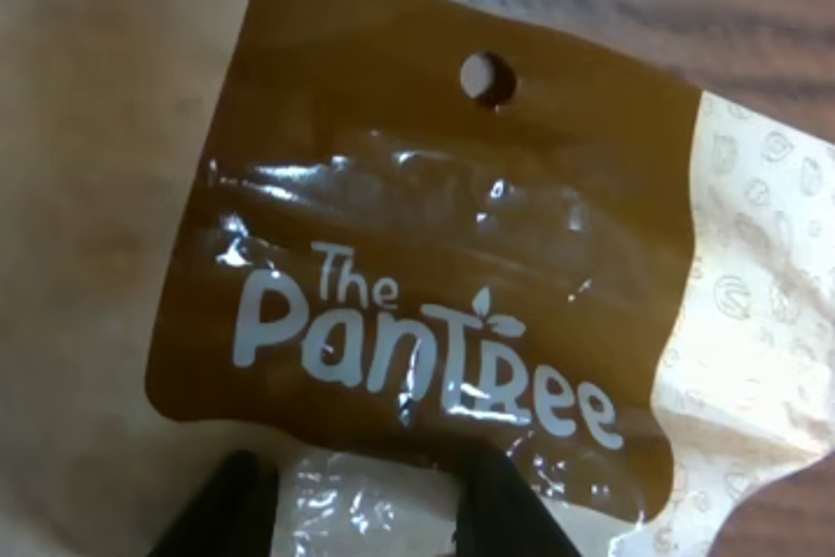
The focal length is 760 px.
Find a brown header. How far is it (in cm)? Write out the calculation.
Pixel: (433, 251)
Edges: (198, 176), (684, 283)
Span in the image = sqrt((684 - 198)**2 + (283 - 176)**2) = 498 px
True span ~ 6.7 cm
Depth = focal length * true span / span in the image = 760 * 6.7 / 498 = 10.2 cm
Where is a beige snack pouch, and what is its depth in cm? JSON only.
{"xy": [242, 204], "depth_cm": 9.1}
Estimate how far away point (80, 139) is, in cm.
9.0
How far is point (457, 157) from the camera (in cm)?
9.8
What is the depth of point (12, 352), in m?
0.090
